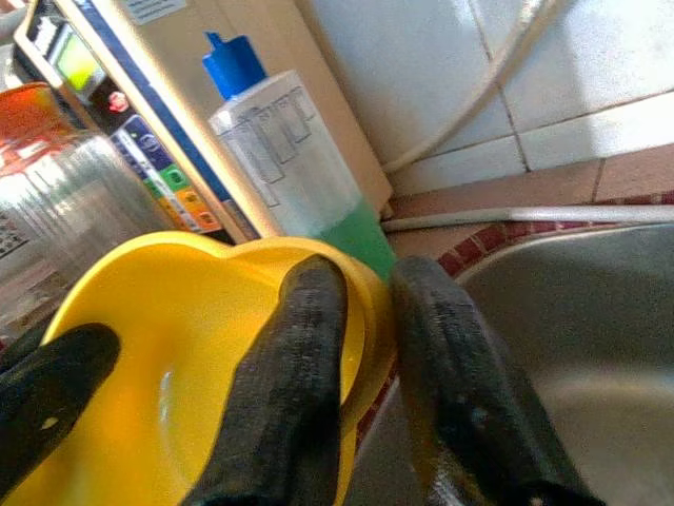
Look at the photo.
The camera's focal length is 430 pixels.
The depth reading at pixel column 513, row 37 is 0.300 m.
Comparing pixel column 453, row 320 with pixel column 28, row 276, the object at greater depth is pixel column 28, row 276.
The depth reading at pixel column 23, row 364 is 0.142 m.
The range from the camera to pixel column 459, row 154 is 0.393 m.
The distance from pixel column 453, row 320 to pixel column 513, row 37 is 0.299 m.
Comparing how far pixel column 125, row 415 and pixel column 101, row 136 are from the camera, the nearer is pixel column 125, row 415.
